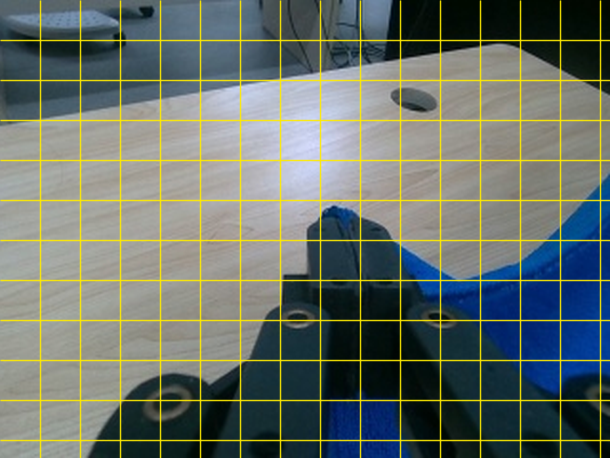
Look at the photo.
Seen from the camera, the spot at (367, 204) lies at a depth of 31.3 cm.
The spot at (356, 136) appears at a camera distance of 37.5 cm.
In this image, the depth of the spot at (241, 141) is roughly 35.0 cm.
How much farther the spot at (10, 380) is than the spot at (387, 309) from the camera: 11.4 cm.
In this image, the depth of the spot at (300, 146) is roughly 35.6 cm.
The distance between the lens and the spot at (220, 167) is 32.4 cm.
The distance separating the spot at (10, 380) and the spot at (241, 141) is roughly 23.0 cm.
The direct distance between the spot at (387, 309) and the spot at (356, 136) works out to 31.1 cm.
